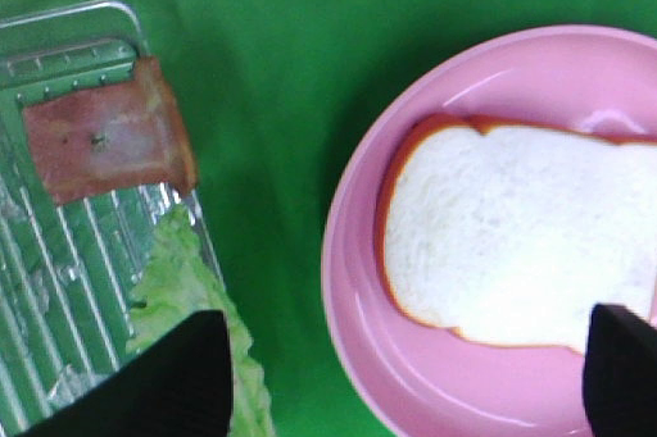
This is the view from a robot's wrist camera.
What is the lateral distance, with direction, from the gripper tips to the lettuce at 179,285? 92 mm left
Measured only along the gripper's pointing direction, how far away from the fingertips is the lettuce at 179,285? 133 mm
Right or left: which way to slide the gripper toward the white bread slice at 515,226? Right
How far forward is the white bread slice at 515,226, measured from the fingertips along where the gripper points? 144 mm
